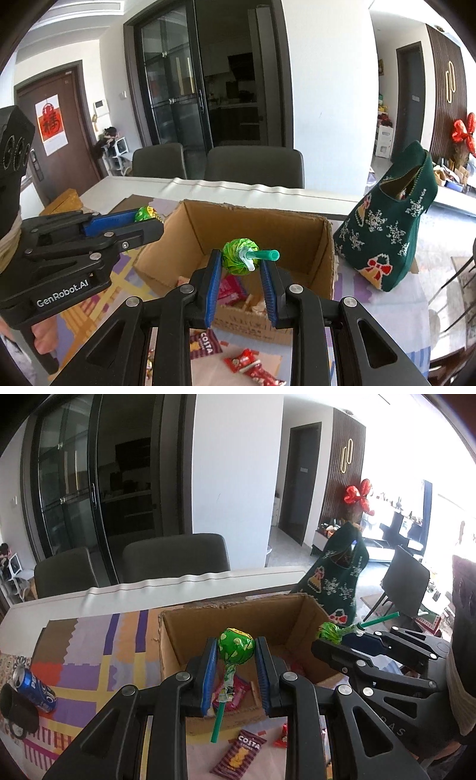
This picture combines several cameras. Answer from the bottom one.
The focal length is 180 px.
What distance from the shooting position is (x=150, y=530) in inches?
109.00

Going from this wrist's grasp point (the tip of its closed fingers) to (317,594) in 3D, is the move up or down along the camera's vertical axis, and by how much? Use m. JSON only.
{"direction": "up", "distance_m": 0.038}

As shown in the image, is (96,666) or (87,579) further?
(87,579)

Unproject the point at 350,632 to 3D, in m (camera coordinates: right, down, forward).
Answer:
(0.099, 0.031, 0.134)

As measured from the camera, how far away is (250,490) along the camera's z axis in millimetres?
1122

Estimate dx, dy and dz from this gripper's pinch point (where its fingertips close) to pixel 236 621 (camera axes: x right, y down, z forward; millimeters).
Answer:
(1, 4, 148)

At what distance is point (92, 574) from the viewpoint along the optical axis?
0.563 meters

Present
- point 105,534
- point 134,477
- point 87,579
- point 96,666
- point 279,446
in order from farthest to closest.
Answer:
point 134,477 > point 105,534 > point 279,446 > point 87,579 > point 96,666

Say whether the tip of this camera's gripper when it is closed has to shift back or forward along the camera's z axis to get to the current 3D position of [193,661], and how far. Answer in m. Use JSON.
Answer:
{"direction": "back", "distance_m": 0.035}

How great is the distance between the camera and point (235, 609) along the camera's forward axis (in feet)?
0.858

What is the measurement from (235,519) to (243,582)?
0.847 metres

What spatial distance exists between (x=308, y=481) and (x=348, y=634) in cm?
334.5

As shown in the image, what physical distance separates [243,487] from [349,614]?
110.5cm

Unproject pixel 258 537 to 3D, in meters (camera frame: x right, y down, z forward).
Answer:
(0.178, -0.462, 1.393)

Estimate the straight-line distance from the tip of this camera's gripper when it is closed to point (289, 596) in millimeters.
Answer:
174

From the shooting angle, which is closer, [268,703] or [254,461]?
[268,703]

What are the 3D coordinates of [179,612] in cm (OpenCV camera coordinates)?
(-7.7, 2.3, 23.7)

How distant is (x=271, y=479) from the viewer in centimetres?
109.9

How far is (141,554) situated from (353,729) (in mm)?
635

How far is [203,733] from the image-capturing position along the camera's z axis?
222 mm

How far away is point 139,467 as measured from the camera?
7.413 feet

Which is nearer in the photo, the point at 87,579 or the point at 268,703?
the point at 268,703

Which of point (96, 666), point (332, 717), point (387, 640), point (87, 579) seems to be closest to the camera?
point (332, 717)

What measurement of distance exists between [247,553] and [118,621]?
119.9 cm

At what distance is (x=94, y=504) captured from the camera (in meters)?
0.915

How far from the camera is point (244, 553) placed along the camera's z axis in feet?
4.766

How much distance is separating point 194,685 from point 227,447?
1285mm
